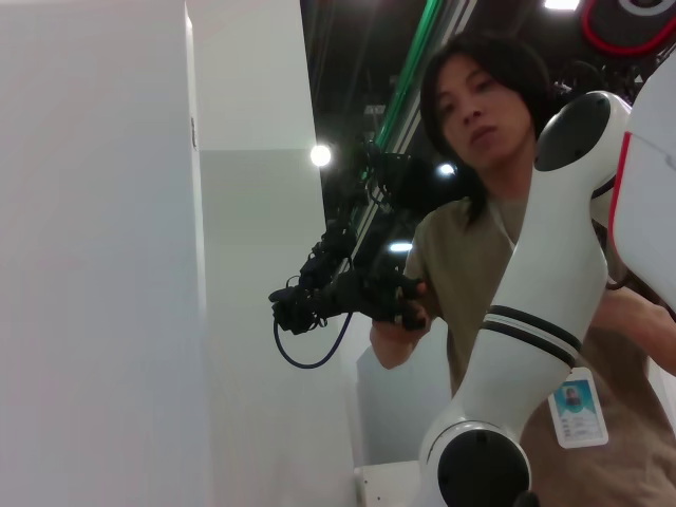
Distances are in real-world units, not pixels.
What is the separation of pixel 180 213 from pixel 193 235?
0.111 feet

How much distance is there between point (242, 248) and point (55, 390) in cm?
117.1

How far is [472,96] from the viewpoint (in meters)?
1.041

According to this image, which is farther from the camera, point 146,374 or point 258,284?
point 258,284

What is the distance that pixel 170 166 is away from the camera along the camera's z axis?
2.728ft

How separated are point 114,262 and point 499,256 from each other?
0.633 meters

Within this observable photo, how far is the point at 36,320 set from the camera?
73.6cm

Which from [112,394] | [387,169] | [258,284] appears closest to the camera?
[112,394]

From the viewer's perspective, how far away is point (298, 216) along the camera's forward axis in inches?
76.49

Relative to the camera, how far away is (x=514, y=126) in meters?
1.036

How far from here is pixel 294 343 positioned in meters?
1.791

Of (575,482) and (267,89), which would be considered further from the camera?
(267,89)

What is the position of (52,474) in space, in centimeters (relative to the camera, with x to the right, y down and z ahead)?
(-29.4, 23.0, 68.5)

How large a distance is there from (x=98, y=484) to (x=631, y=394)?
31.70 inches

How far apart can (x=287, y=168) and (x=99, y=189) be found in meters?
1.219

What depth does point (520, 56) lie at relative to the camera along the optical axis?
101.2cm

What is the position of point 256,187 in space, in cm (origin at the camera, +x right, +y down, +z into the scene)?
(-22.8, -21.3, 195.6)

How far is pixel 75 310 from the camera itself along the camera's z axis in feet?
2.453

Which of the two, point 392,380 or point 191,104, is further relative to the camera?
point 392,380

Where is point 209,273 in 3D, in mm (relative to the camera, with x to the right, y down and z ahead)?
(-346, 45, 1829)

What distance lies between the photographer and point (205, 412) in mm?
743

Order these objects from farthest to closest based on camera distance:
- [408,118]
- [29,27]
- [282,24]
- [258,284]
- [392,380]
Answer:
[408,118] > [392,380] > [282,24] > [258,284] > [29,27]

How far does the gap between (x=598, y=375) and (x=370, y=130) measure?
4394 millimetres
